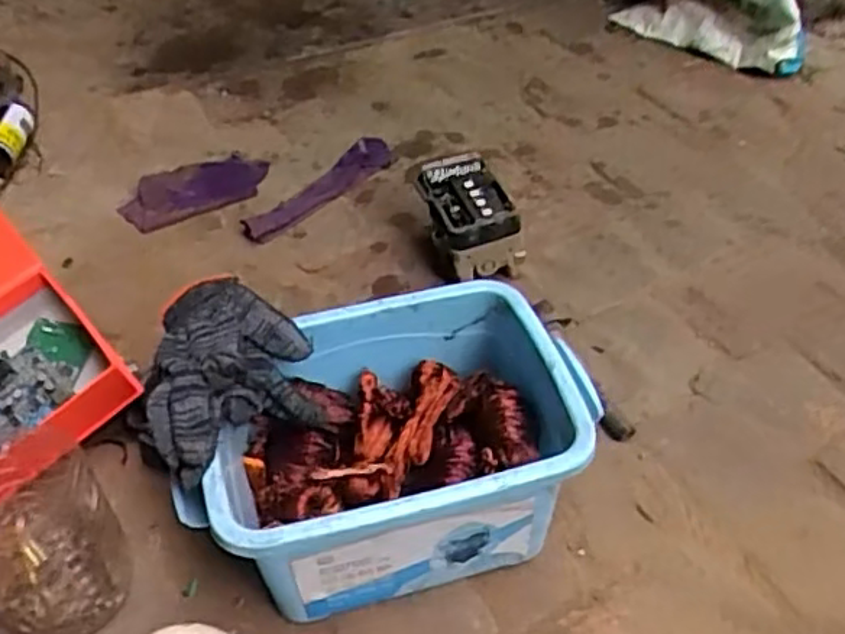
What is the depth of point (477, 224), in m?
0.853
